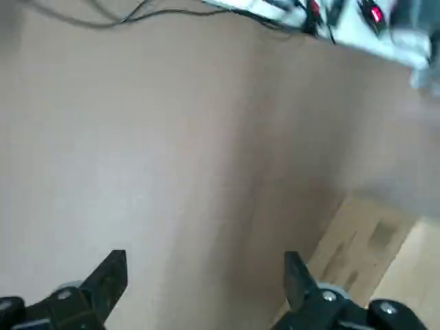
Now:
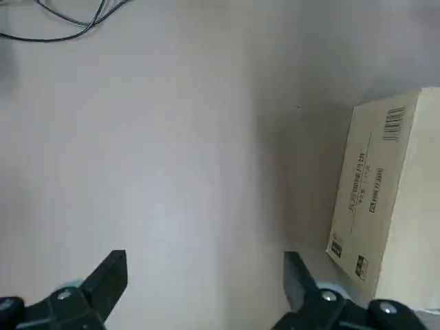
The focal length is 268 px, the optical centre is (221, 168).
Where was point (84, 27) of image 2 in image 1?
[114, 20]
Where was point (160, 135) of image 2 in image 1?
[154, 158]
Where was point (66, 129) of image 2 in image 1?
[56, 117]
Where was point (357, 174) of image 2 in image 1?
[330, 263]
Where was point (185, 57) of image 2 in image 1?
[206, 90]
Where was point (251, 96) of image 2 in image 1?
[257, 152]
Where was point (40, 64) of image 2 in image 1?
[51, 39]
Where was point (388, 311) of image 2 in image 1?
on the gripper
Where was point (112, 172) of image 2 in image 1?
[91, 178]
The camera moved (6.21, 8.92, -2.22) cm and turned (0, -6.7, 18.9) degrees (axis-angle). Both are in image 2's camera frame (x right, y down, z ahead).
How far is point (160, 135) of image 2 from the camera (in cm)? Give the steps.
In image 1: (154, 158)
Lens distortion: small
Corrected for the turn = (154, 158) rotated by (0, 6.7, -18.9) degrees = (186, 175)
Disparity in y = 175 - 135 = 40 px
Pixels from centre = 175 - 168 = 7 px
Depth = (focal length × move down - pixels from centre × move ahead) / disparity = (268 × 8.92 - 7 × (-2.22)) / 40 = (2390.56 - (-15.54)) / 40 = 2406.1 / 40 = 60.2 cm
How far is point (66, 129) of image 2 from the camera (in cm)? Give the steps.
In image 1: (56, 117)
Lens distortion: small
Corrected for the turn = (56, 117) rotated by (0, 6.7, -18.9) degrees = (89, 168)
Disparity in y = 168 - 129 = 39 px
Pixels from centre = 168 - 168 = 0 px
Depth = (focal length × move down - pixels from centre × move ahead) / disparity = (268 × 8.92 - 0 × (-2.22)) / 39 = (2390.56 - 0) / 39 = 2390.56 / 39 = 61.3 cm
